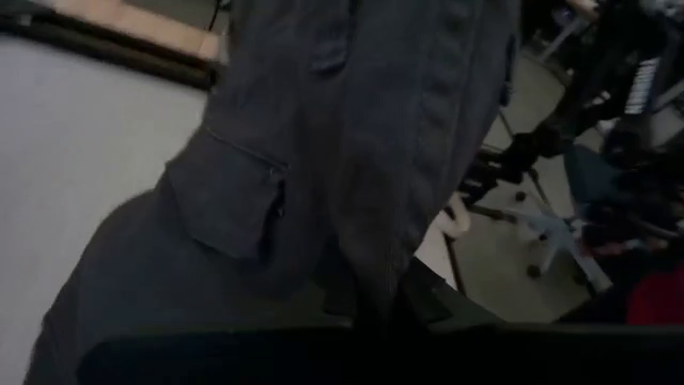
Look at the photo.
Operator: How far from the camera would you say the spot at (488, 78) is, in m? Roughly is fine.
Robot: 0.09
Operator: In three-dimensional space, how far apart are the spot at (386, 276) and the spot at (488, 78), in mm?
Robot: 57
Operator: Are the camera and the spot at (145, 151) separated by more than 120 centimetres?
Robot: No.
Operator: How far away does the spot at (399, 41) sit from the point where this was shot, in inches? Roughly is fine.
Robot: 3
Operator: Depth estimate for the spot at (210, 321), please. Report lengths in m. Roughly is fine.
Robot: 0.11
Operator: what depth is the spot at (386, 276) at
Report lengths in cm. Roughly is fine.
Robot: 8
